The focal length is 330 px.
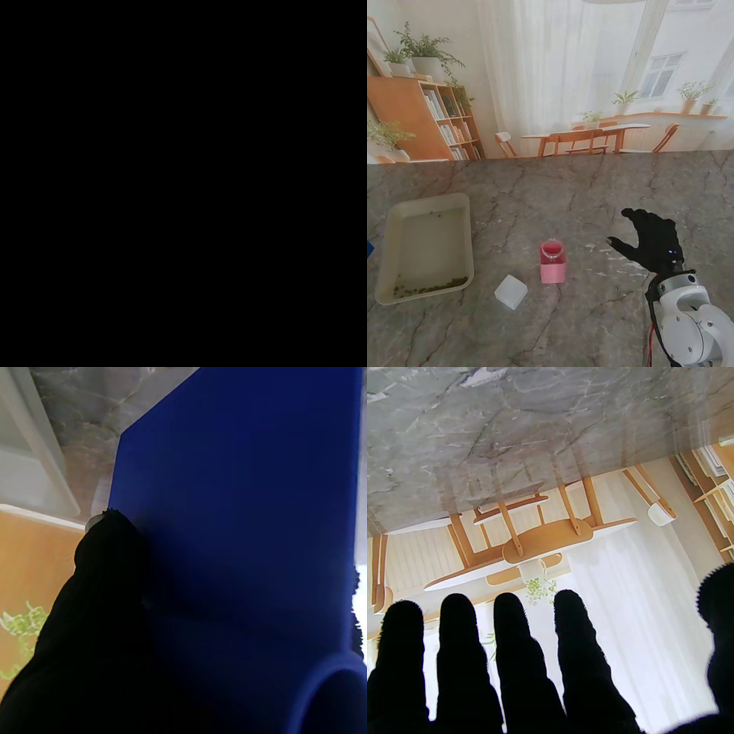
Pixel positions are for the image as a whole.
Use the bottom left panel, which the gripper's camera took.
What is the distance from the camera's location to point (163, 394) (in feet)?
0.541

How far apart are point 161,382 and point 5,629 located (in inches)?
14.59

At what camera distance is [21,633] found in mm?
409

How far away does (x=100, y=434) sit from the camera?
0.710 ft

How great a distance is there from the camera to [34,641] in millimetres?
410

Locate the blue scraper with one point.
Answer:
(252, 491)

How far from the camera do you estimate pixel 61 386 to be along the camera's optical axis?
0.174m

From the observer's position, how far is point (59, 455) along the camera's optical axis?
0.593ft

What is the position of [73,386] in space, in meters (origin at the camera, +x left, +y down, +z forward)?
(0.057, -0.086, 0.171)

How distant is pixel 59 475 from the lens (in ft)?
0.594

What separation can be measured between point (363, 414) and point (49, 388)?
0.159 metres

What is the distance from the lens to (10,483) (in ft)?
0.853

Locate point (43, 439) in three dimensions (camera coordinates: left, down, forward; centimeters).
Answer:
(6.1, -4.9, 14.4)
